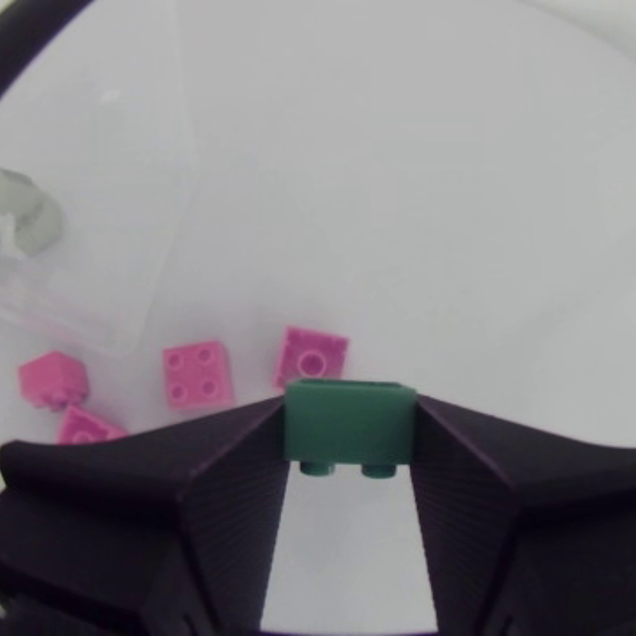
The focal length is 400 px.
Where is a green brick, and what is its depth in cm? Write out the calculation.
Location: (348, 430)
Edge pixels: (348, 463), (351, 381)
Size in pixels = √((351 - 348)² + (463 - 381)²) = 82 px
Physical size ≈ 1.9 cm
Depth = focal length · physical size / size in pixels = 400 · 1.9 / 82 = 9.3 cm
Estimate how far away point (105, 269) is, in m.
0.217
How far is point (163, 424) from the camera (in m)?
0.188
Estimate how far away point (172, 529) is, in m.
0.039
